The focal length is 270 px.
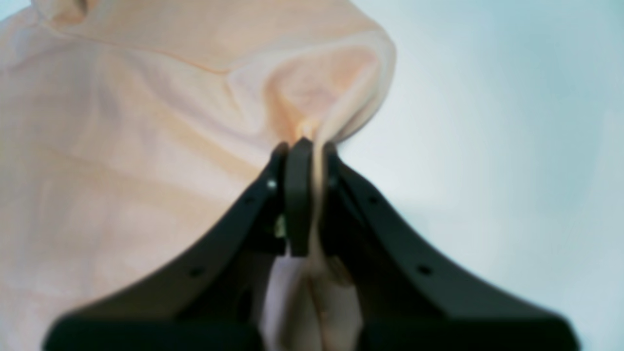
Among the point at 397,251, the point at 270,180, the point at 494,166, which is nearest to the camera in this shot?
the point at 397,251

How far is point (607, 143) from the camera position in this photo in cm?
12.2

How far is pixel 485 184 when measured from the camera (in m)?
0.127

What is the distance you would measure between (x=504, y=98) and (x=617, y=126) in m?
0.051

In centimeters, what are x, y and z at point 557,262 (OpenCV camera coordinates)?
(10.7, 3.8, 11.5)

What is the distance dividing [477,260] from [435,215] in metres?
0.026

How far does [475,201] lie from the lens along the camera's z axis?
126 millimetres

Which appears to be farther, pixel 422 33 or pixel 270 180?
pixel 422 33

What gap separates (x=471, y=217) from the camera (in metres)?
0.125

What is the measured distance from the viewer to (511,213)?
0.122 m

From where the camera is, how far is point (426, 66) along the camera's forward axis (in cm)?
14.4

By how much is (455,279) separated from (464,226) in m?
0.080

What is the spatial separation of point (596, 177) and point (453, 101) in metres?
0.071

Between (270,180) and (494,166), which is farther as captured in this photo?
(494,166)

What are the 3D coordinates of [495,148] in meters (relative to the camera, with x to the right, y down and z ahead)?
(0.089, -0.013, 0.129)

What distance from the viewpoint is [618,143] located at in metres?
0.122

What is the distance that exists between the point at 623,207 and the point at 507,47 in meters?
0.093

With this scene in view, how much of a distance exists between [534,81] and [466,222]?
81mm

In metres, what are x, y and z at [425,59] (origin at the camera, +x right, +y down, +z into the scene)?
(0.061, -0.063, 0.144)

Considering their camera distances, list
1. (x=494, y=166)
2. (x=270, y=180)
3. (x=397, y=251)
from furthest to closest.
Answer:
(x=494, y=166) > (x=270, y=180) > (x=397, y=251)

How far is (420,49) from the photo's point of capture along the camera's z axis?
146 millimetres

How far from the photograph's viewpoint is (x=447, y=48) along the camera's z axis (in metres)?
0.144

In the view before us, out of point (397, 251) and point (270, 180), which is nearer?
point (397, 251)
